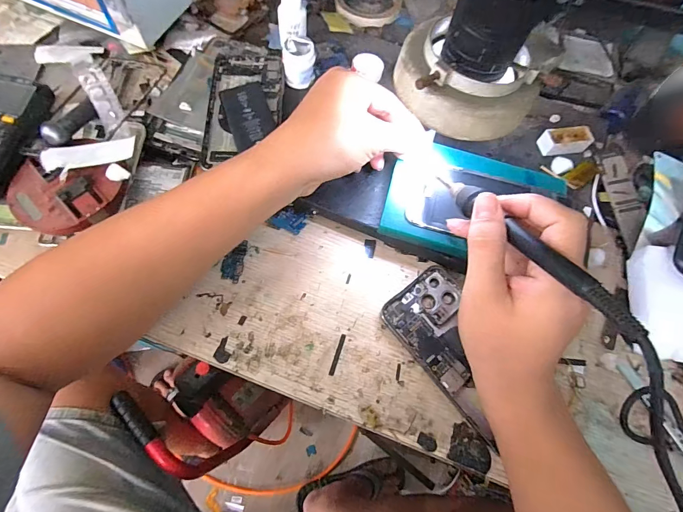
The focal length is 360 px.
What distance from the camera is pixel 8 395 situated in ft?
0.752

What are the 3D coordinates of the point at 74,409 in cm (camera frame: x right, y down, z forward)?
(-35.3, 20.3, 47.6)

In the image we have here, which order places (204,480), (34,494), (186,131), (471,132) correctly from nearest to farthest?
(471,132), (186,131), (34,494), (204,480)

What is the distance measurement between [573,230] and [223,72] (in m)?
0.362

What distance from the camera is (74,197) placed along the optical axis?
1.021 ft

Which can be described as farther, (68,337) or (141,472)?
(141,472)

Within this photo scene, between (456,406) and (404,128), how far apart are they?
9.74 inches

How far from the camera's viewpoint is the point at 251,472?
2.956 feet

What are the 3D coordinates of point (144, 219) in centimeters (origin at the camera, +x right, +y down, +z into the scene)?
(-13.7, -2.5, 25.0)

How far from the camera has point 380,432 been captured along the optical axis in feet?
0.956

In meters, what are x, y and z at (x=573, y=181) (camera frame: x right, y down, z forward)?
(0.238, -0.077, 0.370)

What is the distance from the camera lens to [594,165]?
380 mm

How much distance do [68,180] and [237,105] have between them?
167mm

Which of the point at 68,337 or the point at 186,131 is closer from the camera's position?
the point at 68,337

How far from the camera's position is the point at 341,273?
342 millimetres

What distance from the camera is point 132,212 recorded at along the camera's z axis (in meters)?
0.257

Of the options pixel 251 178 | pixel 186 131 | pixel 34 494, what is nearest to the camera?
pixel 251 178

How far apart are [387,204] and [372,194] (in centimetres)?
2.8

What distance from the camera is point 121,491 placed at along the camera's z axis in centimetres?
44.8

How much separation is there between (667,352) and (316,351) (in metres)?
0.304

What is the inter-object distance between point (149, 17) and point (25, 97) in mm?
153

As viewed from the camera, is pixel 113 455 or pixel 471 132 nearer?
pixel 471 132

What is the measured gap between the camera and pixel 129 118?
14.10 inches
